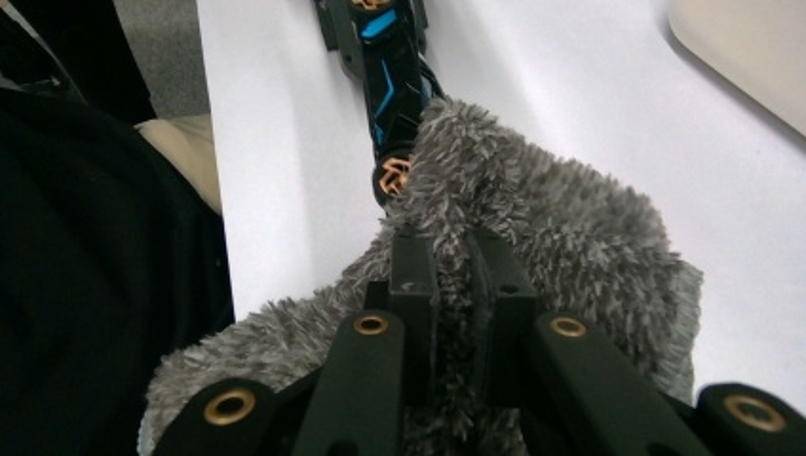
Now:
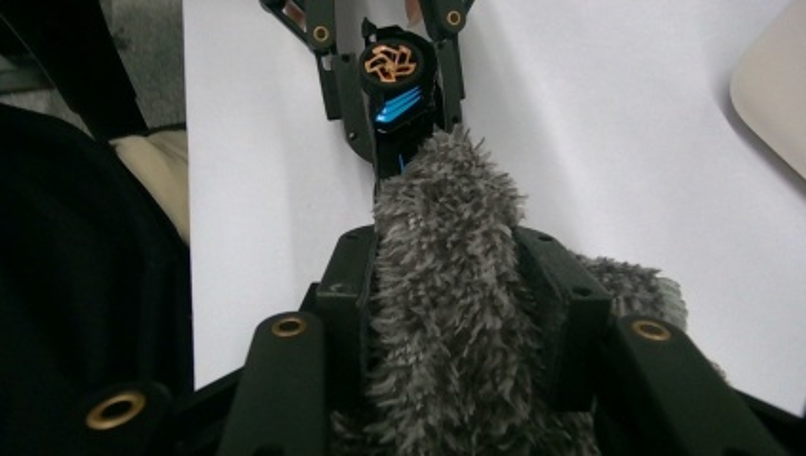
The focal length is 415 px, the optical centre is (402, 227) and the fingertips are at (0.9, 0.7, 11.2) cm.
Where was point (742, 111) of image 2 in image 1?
[681, 36]
